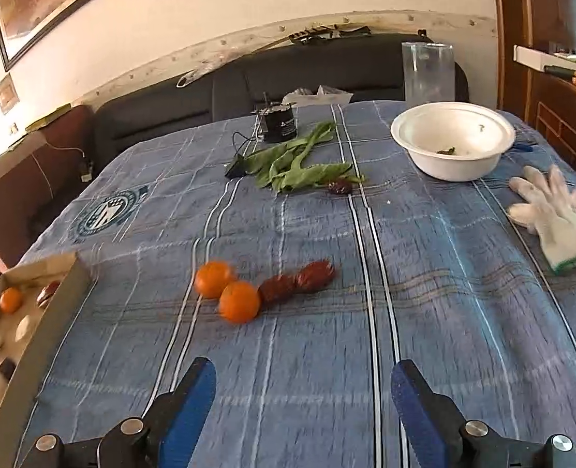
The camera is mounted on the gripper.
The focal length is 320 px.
<question>Is point x=168, y=419 nearer to the point the photo was taken from than point x=272, y=18? Answer yes or no.</question>
<answer>Yes.</answer>
<question>What depth does the camera see point x=224, y=82 at, in cm?</question>
<answer>Roughly 126.1 centimetres.</answer>
<question>Measure point x=369, y=130 to point x=122, y=172, straight line. (Unit: cm)</question>
<answer>It comes to 48.2 centimetres.</answer>
<question>Straight-line distance, point x=224, y=82 to point x=322, y=361, in cm?</question>
<answer>About 133.9 centimetres apart.</answer>
<question>As seen in the photo, which lies farther from the camera: point x=369, y=130 or point x=122, y=172?</question>
<answer>Point x=122, y=172, I'd say.</answer>
<question>What depth does the camera see point x=56, y=312 at, in cm?</question>
<answer>Point x=56, y=312 sits about 25.5 centimetres away.</answer>
